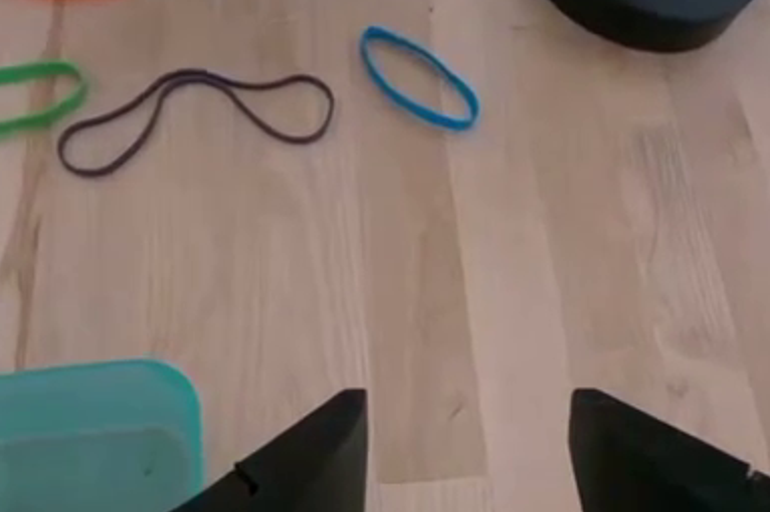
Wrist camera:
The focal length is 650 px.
### How far must I translate sideways so my jaws align with the mint-green bin seen at (53, 450)? Answer in mm. No need to be exact. Answer in JSON. Count left as positive.
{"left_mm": 144}

### How far in front of the end effector tip, along its axis, is the mint-green bin seen at (53, 450)? Answer in mm. No need to be exact. Answer in JSON.
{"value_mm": 115}

### Which one, up or down in the camera frame, makes the tool point straight at the mint-green bin seen at (53, 450)? Answer in JSON.
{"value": "down"}

